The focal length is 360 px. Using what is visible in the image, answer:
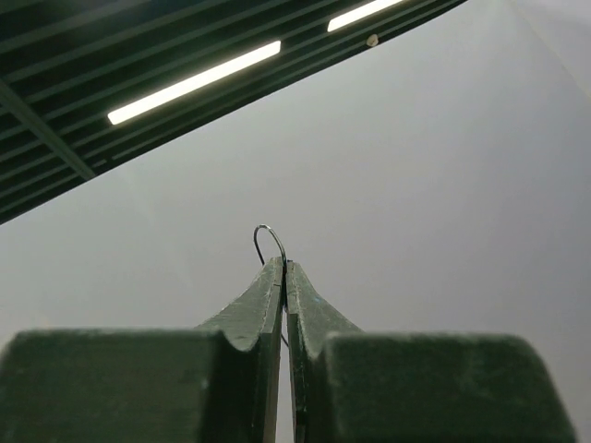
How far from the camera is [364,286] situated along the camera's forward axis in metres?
0.540

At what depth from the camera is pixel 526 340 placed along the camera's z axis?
0.550 metres

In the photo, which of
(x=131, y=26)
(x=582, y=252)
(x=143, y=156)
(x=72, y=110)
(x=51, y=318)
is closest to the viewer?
(x=51, y=318)

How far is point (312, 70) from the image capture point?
2818 mm

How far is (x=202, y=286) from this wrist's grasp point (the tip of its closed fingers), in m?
0.387

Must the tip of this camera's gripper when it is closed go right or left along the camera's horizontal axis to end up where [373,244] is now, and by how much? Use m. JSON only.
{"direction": "right", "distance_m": 0.133}

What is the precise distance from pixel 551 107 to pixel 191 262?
70.7 cm

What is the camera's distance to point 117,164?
2.380 m

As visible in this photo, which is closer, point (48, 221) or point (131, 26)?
point (48, 221)

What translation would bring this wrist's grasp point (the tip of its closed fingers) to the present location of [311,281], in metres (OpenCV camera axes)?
(0.036, 0.066, 0.383)

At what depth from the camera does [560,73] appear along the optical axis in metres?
0.695

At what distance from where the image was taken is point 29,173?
199.4 centimetres

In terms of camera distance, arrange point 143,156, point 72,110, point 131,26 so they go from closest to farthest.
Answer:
1. point 143,156
2. point 131,26
3. point 72,110

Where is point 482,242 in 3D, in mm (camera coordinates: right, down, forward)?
(314, 28, 582)

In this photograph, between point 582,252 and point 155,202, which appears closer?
point 155,202

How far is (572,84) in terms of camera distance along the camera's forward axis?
69.1cm

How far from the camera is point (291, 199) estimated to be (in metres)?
0.562

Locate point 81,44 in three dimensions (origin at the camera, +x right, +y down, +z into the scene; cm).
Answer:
(-87.9, -76.6, 152.2)

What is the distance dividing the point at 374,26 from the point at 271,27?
1.062 m

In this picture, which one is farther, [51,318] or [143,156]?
[143,156]

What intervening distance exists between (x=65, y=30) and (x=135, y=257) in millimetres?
1400

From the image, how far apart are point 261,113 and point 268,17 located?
1.771 metres

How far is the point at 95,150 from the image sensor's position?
6.990 ft

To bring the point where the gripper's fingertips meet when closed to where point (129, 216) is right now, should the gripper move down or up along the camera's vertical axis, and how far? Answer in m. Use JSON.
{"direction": "up", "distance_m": 0.030}

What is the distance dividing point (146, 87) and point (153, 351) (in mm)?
2223

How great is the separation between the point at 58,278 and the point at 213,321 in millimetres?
499

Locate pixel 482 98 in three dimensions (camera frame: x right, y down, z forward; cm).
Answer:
(35.6, -23.2, 65.8)
